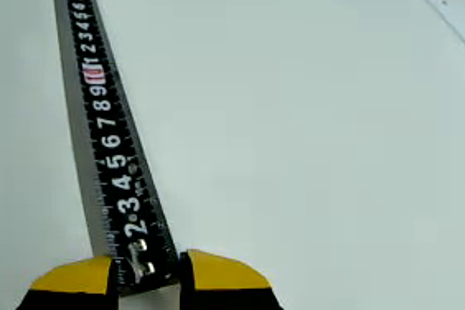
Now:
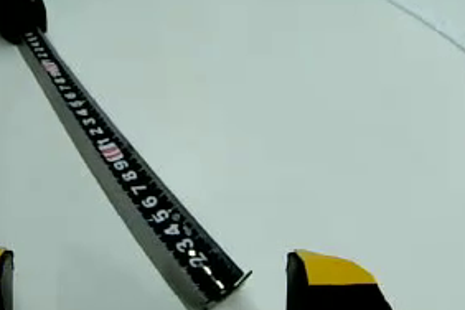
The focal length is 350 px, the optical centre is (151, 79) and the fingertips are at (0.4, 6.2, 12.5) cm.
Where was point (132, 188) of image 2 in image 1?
[98, 120]
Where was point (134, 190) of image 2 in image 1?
[99, 122]
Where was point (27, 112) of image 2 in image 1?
[30, 19]
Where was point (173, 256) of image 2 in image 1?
[108, 214]
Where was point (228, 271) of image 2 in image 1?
[163, 252]
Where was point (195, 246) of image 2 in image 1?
[140, 211]
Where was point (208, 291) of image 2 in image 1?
[128, 271]
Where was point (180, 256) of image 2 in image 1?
[116, 216]
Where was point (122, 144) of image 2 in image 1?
[110, 69]
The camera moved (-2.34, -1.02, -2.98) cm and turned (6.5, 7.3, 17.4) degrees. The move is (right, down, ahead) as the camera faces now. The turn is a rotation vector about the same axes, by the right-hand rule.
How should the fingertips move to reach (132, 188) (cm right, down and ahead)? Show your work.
Same point in image 1: (98, 120)
Lens distortion: small
With the camera's turn undone = (98, 120) rotated by (-6.5, -7.3, -17.4) degrees = (72, 184)
Shift in x = 72 - 132 = -60 px
Pixels from centre = 72 - 151 = -79 px
Depth = (focal length * move right - pixels from centre * move ahead) / shift = (350 * (-2.34) - (-79) * (-2.98)) / (-60) = (-819 - 235.42) / (-60) = -1054.42 / (-60) = 17.6 cm
Right of the camera ≈ -1.0 cm
Down from the camera ≈ 5.6 cm
From the fingertips = (right, down, depth) - fingertips = (-1.0, 5.6, 17.6) - (0.4, 6.2, 12.5) = (-1.4, -0.6, 5.1) cm
Between the fingers? no
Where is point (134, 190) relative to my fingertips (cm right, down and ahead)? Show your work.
Same point in image 1: (99, 122)
Lens distortion: small
With the camera's turn undone = (99, 122) rotated by (-6.5, -7.3, -17.4) degrees = (74, 185)
Shift in x = 74 - 134 = -60 px
Pixels from centre = 74 - 151 = -77 px
Depth = (focal length * move right - pixels from centre * move ahead) / shift = (350 * (-2.34) - (-77) * (-2.98)) / (-60) = (-819 - 229.46) / (-60) = -1048.46 / (-60) = 17.5 cm
Right of the camera ≈ -0.9 cm
Down from the camera ≈ 5.7 cm
From the fingertips = (right, down, depth) - fingertips = (-0.9, 5.7, 17.5) - (0.4, 6.2, 12.5) = (-1.3, -0.5, 5.0) cm
Between the fingers? no
